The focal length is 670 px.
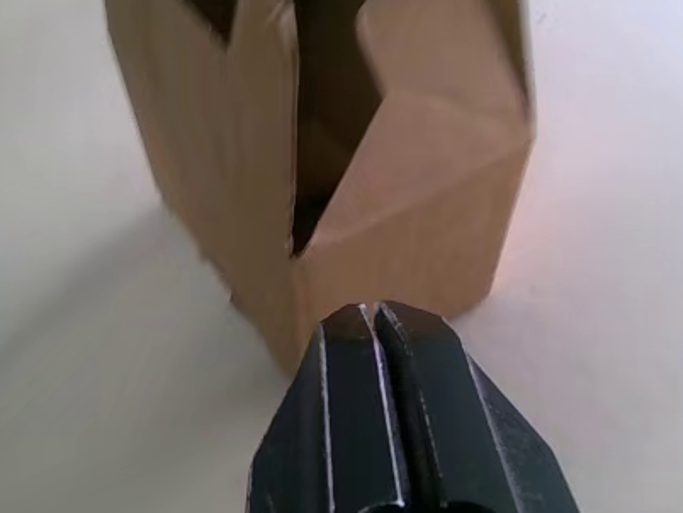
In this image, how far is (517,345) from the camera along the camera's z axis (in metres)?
0.196

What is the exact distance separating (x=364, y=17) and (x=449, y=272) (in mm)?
67

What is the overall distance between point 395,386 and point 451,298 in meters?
0.117

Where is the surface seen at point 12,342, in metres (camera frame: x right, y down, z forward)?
(-0.102, 0.027, 0.198)

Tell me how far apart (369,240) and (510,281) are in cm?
8.0

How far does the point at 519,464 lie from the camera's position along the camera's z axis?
0.064 metres

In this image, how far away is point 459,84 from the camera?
5.89 inches

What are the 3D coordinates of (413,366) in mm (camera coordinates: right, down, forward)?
(8, 12, 72)

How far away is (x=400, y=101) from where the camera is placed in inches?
5.64

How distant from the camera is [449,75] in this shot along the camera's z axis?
0.149m

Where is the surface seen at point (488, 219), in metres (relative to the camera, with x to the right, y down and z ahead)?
(0.037, -0.009, 0.167)

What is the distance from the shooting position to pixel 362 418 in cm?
6.6

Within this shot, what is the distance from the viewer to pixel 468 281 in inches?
7.26

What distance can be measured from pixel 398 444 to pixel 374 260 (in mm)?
86

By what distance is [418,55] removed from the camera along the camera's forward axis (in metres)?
0.145

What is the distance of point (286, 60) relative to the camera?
0.107 m
